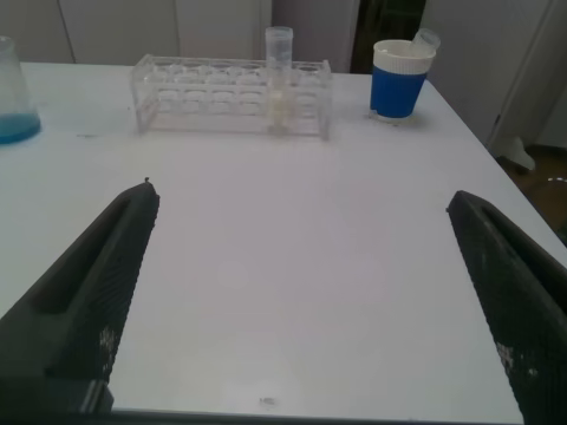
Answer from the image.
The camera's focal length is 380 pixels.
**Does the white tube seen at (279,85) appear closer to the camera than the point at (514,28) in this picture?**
yes

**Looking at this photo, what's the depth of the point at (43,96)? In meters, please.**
about 0.553m

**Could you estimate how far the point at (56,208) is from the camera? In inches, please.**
about 14.2in

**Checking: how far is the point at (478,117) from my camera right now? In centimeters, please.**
about 160.4cm

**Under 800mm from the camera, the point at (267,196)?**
yes

